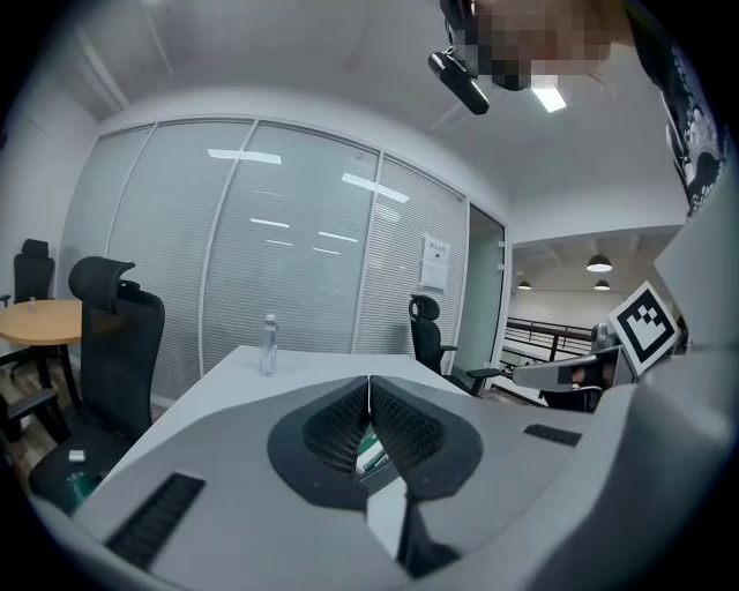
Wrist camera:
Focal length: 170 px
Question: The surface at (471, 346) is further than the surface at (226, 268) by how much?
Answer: About 46.3 in.

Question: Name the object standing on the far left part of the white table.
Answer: It is a clear plastic bottle.

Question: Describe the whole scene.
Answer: A wide-angle view looks past a grey gripper with dark textured fingers toward a white table in an office. Black office chairs stand around the room, and a wooden table is at the left. Behind them is a wall of glass partitions, with a railing and hanging lamps visible to the right.

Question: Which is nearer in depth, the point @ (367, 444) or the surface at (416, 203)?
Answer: The point @ (367, 444).

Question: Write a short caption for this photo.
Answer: A gripper points across a white table in an office with frosted glass partitions.

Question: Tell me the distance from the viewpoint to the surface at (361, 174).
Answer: About 49.7 in.

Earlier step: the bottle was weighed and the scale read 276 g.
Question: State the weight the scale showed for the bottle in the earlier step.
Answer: 276 g

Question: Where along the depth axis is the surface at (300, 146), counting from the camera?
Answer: About 42.5 in.

